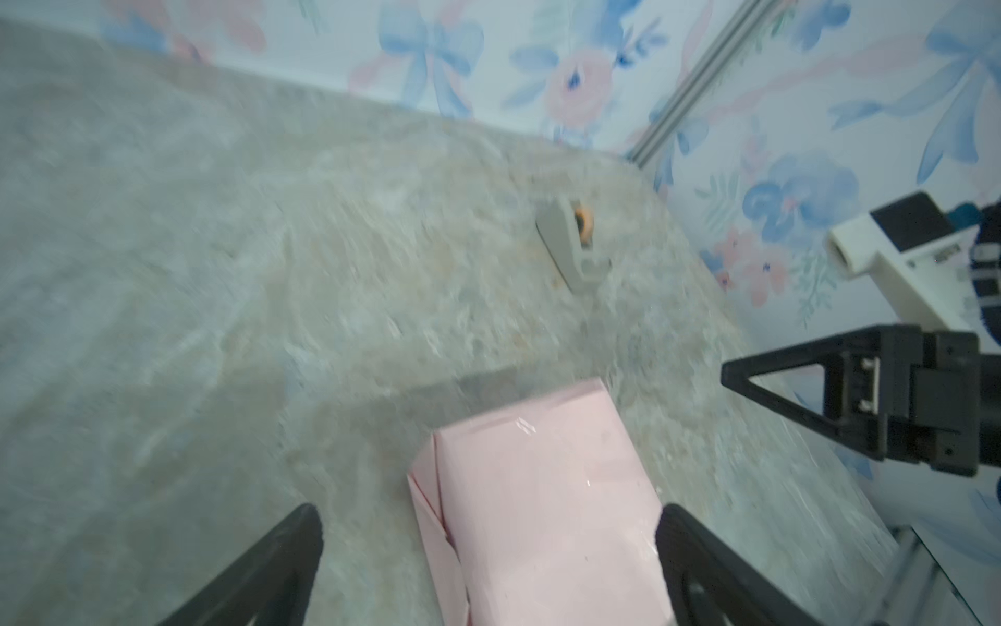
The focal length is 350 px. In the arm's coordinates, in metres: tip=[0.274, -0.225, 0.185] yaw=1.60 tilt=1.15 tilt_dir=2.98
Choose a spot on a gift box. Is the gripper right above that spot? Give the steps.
Gift box: at (537, 503)
Where the gripper would land: (380, 570)
Offset right in the picture ~ 0.070 m
Offset up in the picture ~ 0.027 m
Picture right, in the arm's axes = (cos(yaw), sin(yaw)) = (cos(1.60), sin(1.60)) = (-0.029, 1.000)
Picture up, in the arm's axes = (-sin(yaw), cos(yaw)) = (-1.000, -0.029)
Move = offset right * picture right + offset up * picture up = 0.070 * (-0.029, 1.000) + 0.027 * (-1.000, -0.029) = (-0.029, 0.069) m
Target = tip + move = (0.274, -0.225) + (-0.029, 0.069) = (0.245, -0.156) m
Distance to move = sqrt((-0.029)**2 + 0.069**2) = 0.075 m
Lined up (within 0.02 m)? 0.075 >= 0.02, so no
